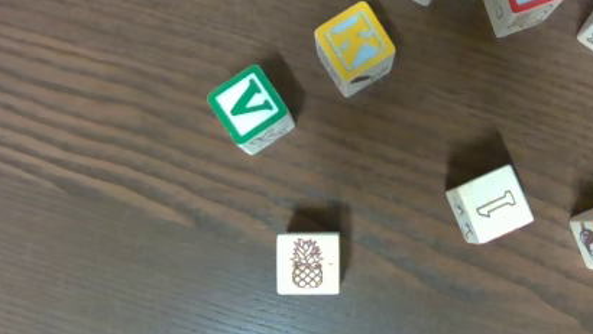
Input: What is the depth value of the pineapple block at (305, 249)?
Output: 0.228 m
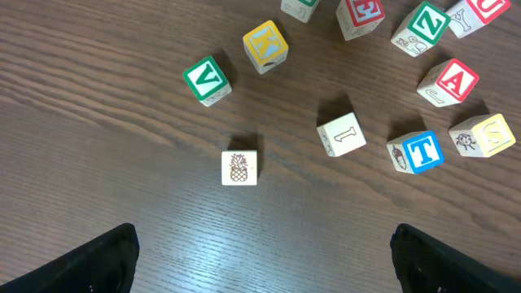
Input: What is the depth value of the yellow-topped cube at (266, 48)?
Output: 0.228 m
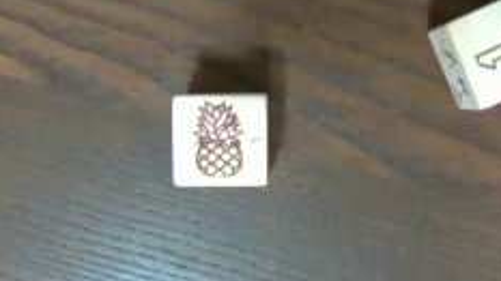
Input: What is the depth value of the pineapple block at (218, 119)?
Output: 0.224 m
